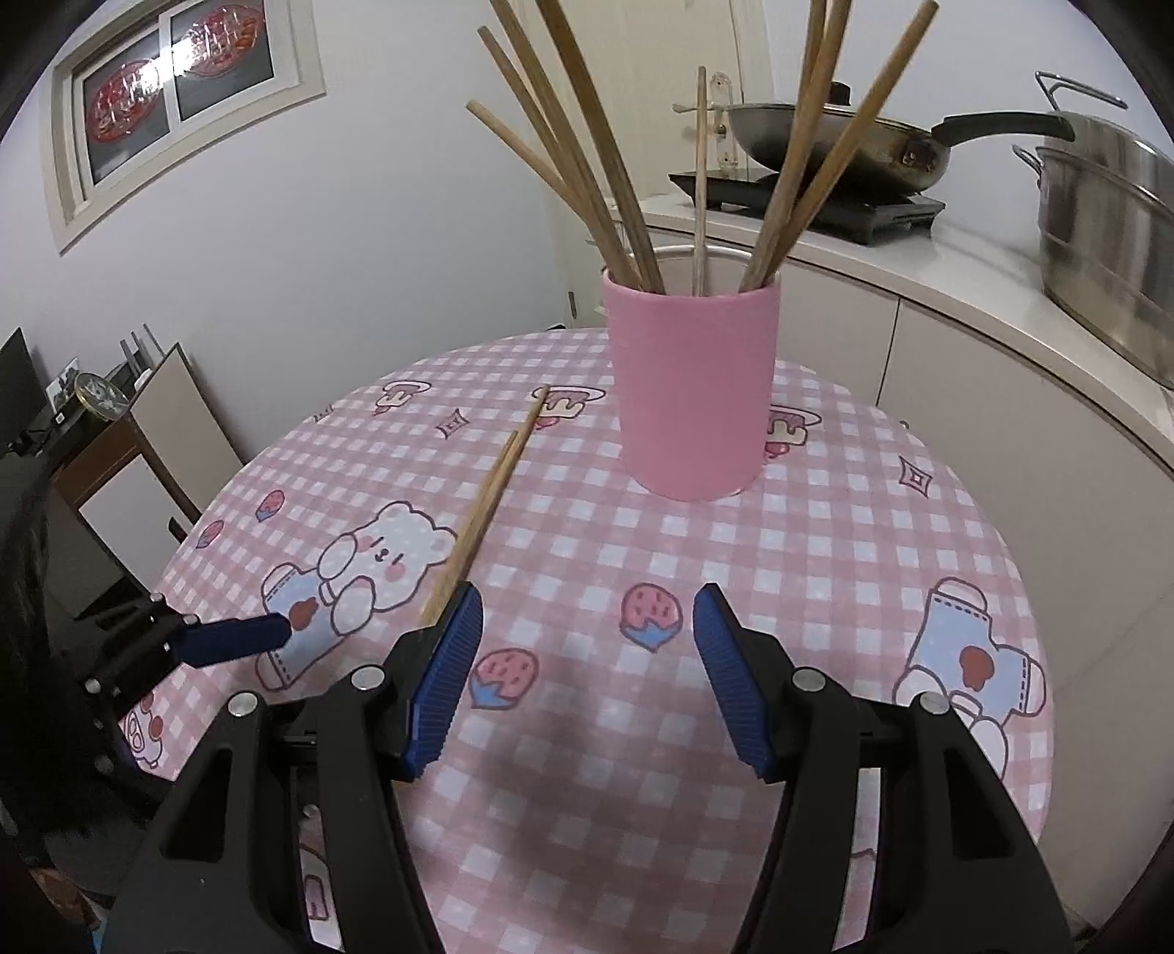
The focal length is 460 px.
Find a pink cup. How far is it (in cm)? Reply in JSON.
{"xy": [690, 362], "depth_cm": 17.3}
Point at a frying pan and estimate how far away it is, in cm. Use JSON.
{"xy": [899, 160], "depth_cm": 31.1}
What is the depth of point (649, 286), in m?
0.16
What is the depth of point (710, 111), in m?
0.73
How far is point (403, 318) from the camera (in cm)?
143.3
